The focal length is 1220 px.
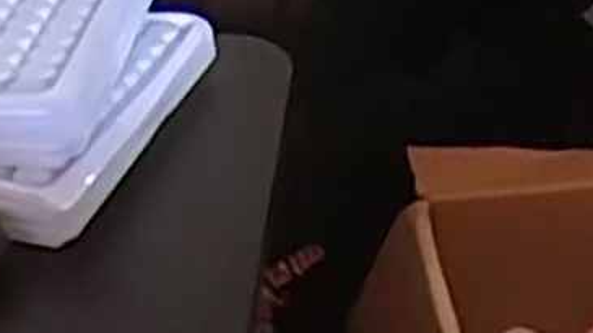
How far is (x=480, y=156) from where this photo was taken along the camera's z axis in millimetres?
767

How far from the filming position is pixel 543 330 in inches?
29.57

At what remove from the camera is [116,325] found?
405 millimetres

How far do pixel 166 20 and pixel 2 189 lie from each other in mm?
118

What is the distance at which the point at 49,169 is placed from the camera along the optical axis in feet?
1.37

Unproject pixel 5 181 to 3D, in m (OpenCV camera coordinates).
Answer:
(-0.097, 0.005, 0.419)

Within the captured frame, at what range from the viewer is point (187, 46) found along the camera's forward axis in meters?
0.49

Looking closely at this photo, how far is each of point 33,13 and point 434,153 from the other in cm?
35.9

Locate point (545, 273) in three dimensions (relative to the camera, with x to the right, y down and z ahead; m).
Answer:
(0.151, 0.065, 0.732)

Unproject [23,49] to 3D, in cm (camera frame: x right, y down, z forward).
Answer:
(-9.5, -4.1, 43.6)

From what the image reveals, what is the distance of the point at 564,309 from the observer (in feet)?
2.44

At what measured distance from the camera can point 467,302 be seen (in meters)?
0.75

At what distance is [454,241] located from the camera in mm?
724

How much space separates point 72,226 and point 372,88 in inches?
27.22

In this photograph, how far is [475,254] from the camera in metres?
0.72
